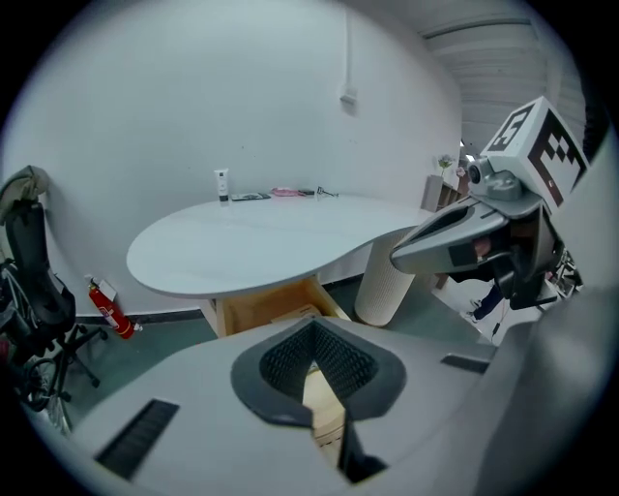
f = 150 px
Prompt: If I drew a straight line from point 387,146 to point 224,308, how long would it be? (in cm) No need to be exact. Leave out the unit.
Response: 115

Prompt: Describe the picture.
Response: A fisheye view past a gripper shows a curved white table with a few small items on it and an open drawer below, with an office chair and a fire extinguisher to the left and another robotic gripper with a marker cube to the right.

Prompt: distance between the ribbed table pedestal located at 382,286 and the drawer located at 256,309? (in cm) No need to be exact. Leave out the unit.
Response: 65

Prompt: How far does point 387,146 lie from the point of view of this shot? (in cm) No need to be exact. Leave out the unit.
Response: 78

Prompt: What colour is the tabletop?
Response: The tabletop is white.

Prompt: Would you say the drawer located at 256,309 or the ribbed table pedestal located at 382,286 is farther from the camera?
Response: ribbed table pedestal

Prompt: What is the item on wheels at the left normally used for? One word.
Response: Sitting

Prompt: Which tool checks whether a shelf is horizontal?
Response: A spirit level

